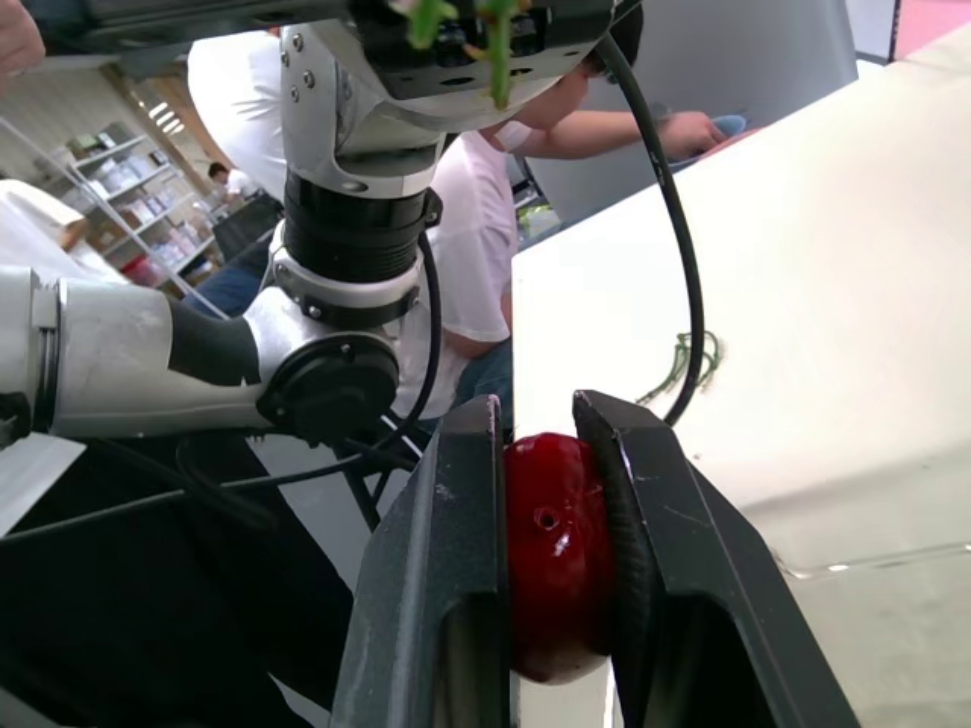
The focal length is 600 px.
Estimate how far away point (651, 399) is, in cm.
34.9
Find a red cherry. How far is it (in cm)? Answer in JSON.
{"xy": [562, 552], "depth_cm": 6.8}
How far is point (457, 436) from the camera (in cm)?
7.6
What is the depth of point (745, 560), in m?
0.06
